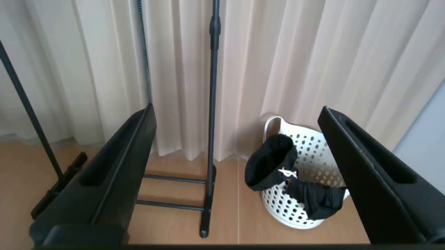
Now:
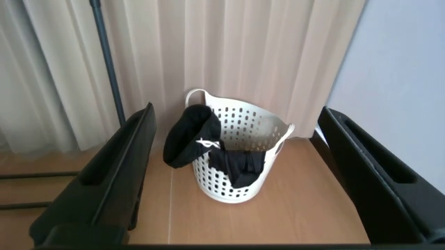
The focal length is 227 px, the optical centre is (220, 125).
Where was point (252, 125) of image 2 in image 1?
[321, 154]
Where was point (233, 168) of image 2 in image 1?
[311, 200]
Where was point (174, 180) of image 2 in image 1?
[240, 197]
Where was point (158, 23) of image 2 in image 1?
[247, 53]
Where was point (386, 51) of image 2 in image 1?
out of view
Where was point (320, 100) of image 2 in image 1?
[394, 136]
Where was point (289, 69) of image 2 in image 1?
[366, 103]
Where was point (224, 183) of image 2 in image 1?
[294, 210]
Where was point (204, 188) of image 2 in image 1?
[271, 209]
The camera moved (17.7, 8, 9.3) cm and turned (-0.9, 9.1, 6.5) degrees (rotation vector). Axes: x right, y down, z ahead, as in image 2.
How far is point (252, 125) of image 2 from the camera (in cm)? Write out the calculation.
Match in image 1: (321, 154)
Lens distortion: small
With the camera's turn undone = (321, 154) rotated by (0.9, -9.1, -6.5) degrees = (283, 140)
Shift in x = 283 - 252 = 31 px
Pixels from centre = 283 - 220 = 63 px
Depth = (focal length * move right - pixels from centre * move ahead) / shift = (227 * 17.7 - 63 * 9.3) / 31 = (4017.9 - 585.9) / 31 = 3432 / 31 = 110.7 cm
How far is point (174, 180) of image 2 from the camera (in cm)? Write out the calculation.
Match in image 1: (240, 197)
Lens distortion: small
With the camera's turn undone = (240, 197) rotated by (0.9, -9.1, -6.5) degrees = (212, 192)
Shift in x = 212 - 174 = 38 px
Pixels from centre = 212 - 220 = -8 px
Depth = (focal length * move right - pixels from centre * move ahead) / shift = (227 * 17.7 - (-8) * 9.3) / 38 = (4017.9 - (-74.4)) / 38 = 4092.3 / 38 = 107.7 cm
